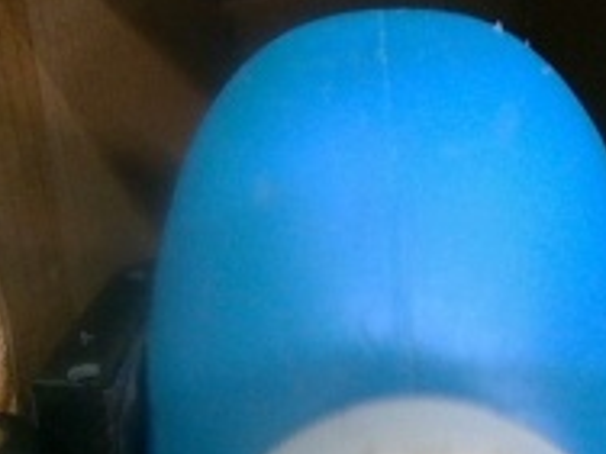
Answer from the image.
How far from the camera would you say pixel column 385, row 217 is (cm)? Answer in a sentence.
The depth of pixel column 385, row 217 is 7.1 cm.
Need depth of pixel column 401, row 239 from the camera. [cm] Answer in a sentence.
Measured from the camera, pixel column 401, row 239 is 7.1 cm away.
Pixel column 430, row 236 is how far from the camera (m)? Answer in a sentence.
The z-distance from the camera to pixel column 430, row 236 is 0.071 m.
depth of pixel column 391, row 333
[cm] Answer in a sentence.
The camera is separated from pixel column 391, row 333 by 6.8 cm.
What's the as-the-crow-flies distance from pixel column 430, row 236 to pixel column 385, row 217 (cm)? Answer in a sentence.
The 3D distance between pixel column 430, row 236 and pixel column 385, row 217 comes to 0.5 cm.
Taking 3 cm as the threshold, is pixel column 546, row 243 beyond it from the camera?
yes
